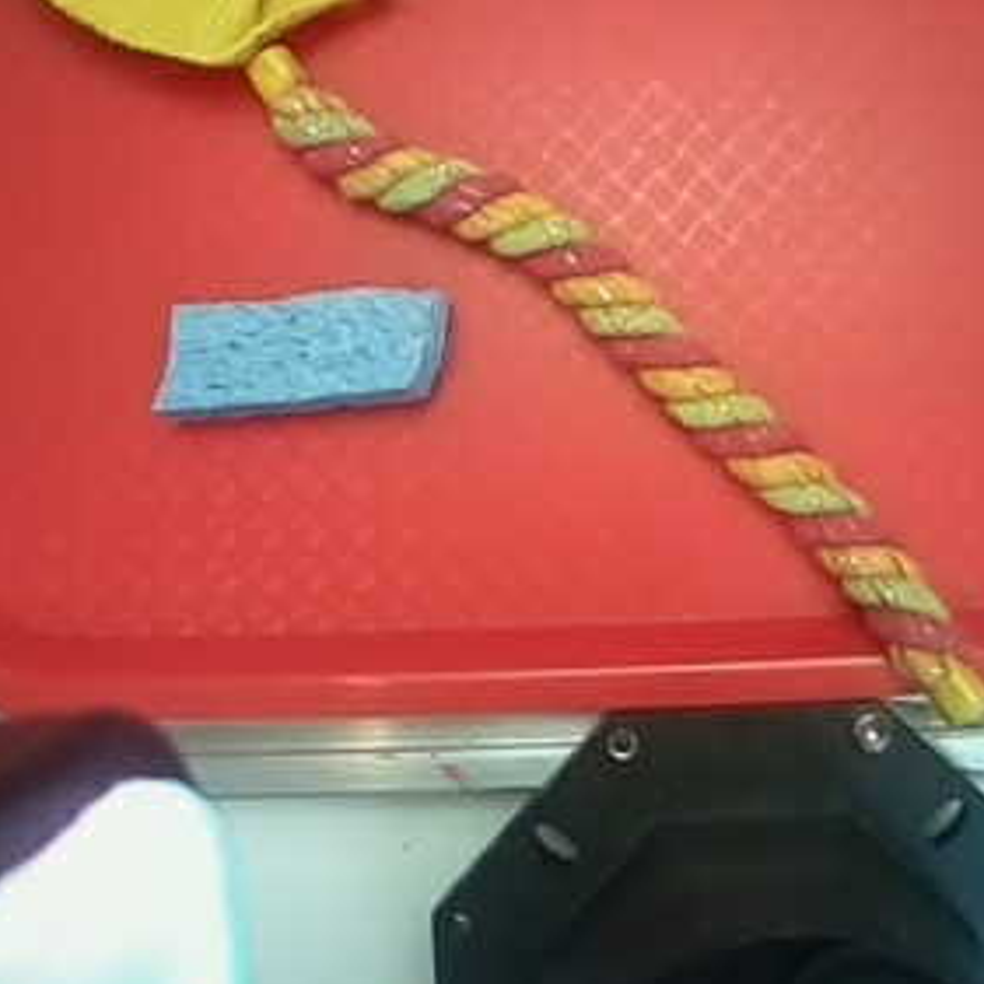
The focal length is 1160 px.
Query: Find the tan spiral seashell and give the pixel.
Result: I can't tell, because I don't see any tan spiral seashell.
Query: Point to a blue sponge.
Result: 306,355
